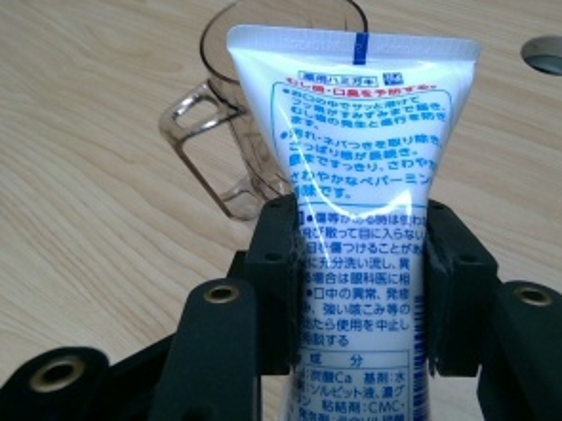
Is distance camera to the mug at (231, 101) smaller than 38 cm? Yes.
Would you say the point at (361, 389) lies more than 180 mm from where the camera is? No.
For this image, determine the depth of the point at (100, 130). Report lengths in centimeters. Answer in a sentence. Measured from the camera, the point at (100, 130) is 33.0 cm away.
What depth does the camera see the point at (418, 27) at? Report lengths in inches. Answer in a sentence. Seen from the camera, the point at (418, 27) lies at a depth of 13.4 in.
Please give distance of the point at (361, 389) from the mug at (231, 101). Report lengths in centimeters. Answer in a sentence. The distance of the point at (361, 389) from the mug at (231, 101) is about 13.8 cm.
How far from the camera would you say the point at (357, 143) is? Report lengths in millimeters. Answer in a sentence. From the viewpoint of this photo, the point at (357, 143) is 91 mm away.
